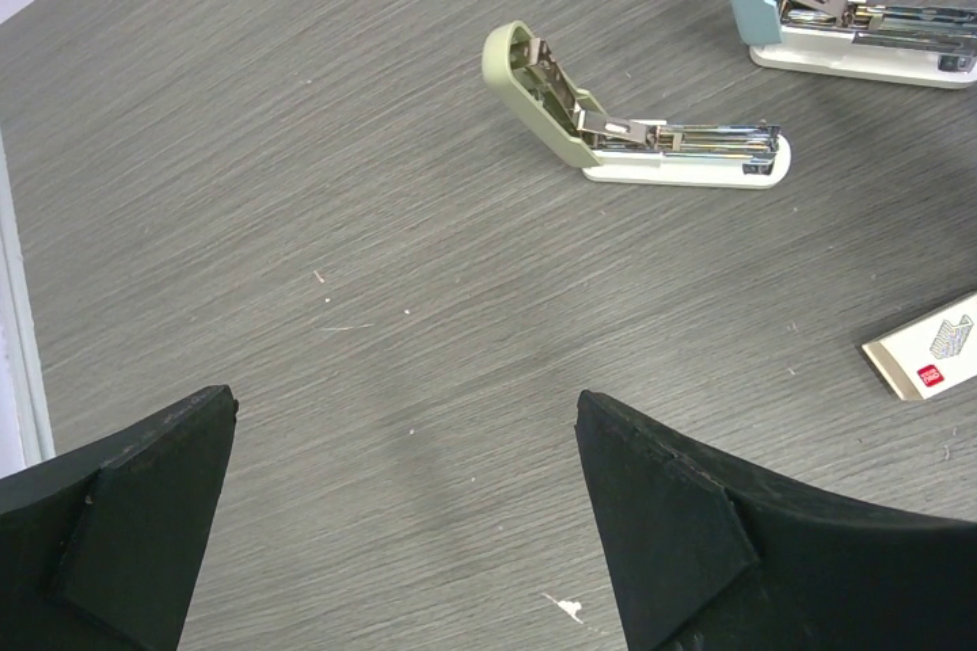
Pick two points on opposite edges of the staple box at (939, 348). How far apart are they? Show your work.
True size ≈ 3.2 cm
Opposite edges: (924, 316), (956, 384)
Size in the image = √((956 - 924)² + (384 - 316)²) = 75 px
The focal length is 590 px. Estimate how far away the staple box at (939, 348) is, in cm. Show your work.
Depth = focal length · true size / size in the image = 590 · 3.2 / 75 = 25.2 cm
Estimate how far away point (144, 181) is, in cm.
44.9
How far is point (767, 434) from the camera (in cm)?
29.2
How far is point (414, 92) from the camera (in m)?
0.387
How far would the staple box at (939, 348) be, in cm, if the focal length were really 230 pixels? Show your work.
Depth = focal length · true size / size in the image = 230 · 3.2 / 75 = 9.8 cm
